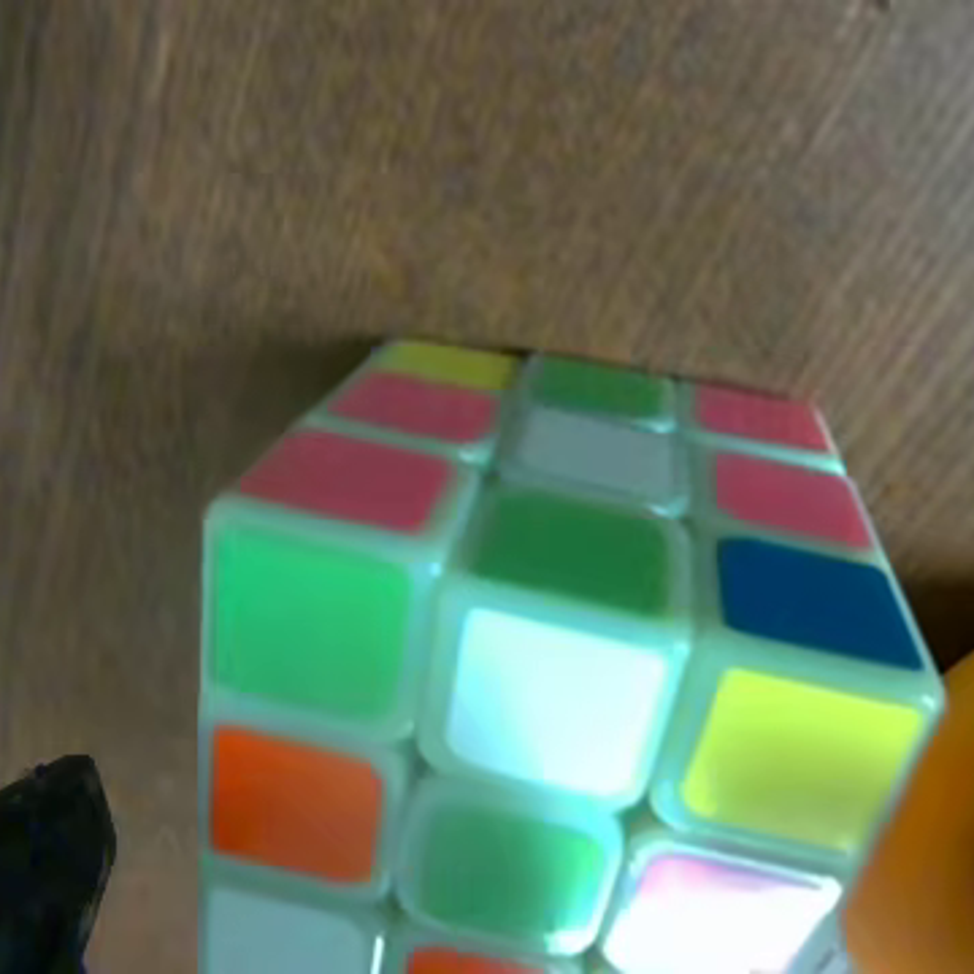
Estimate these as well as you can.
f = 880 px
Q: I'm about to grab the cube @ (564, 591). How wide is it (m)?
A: To fit around the cube @ (564, 591), the fingers should spread 0.017 m.
